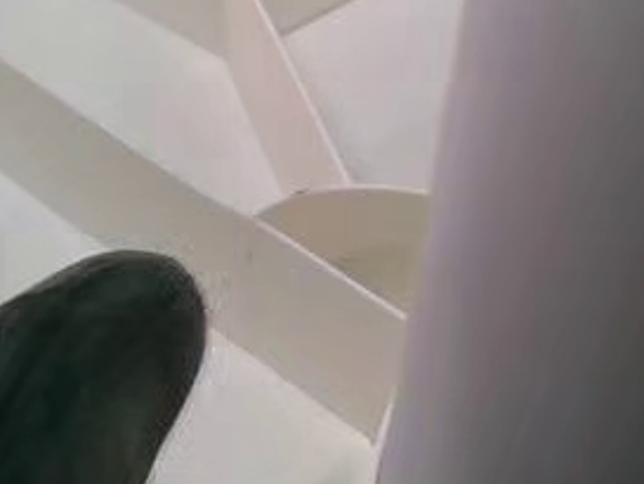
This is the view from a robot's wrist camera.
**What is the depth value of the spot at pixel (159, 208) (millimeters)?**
138 mm

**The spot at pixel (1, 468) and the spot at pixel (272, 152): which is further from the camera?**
the spot at pixel (272, 152)

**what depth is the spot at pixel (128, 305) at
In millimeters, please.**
79 mm

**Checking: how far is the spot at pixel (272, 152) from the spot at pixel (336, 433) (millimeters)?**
64 mm

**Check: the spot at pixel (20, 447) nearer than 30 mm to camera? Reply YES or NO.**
NO

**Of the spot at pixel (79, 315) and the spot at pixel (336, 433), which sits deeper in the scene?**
the spot at pixel (336, 433)

